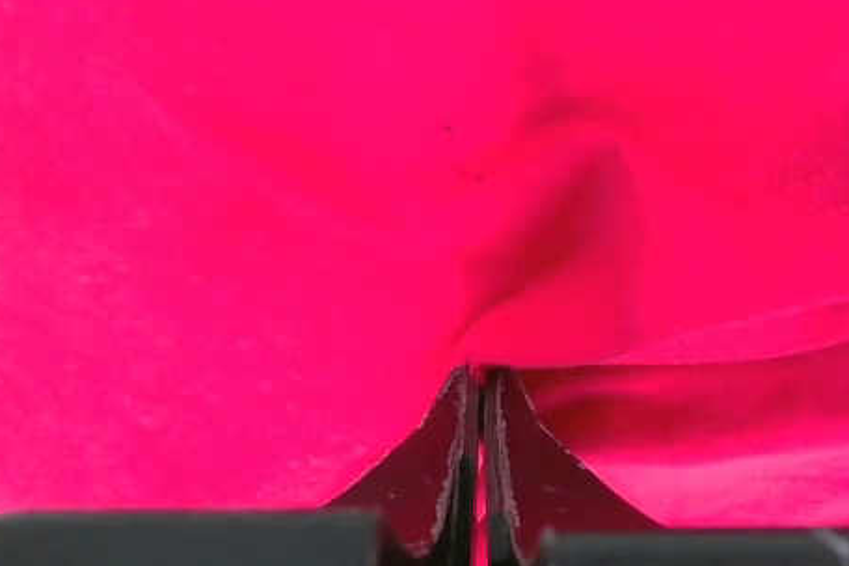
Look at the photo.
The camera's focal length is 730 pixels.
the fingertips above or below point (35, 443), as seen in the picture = above
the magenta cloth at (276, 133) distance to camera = 6in
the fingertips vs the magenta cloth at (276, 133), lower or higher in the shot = lower
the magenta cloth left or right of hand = left
